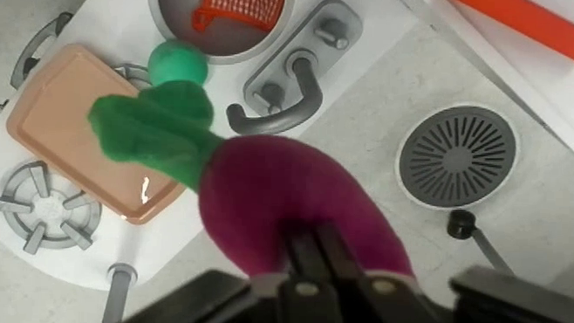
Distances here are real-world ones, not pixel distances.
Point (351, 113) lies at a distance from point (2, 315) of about 0.94 metres.
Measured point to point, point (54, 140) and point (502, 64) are 0.55 metres apart.
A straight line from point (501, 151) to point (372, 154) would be 0.24 metres long.
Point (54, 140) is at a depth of 0.76 metres.
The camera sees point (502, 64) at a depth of 0.38 metres.
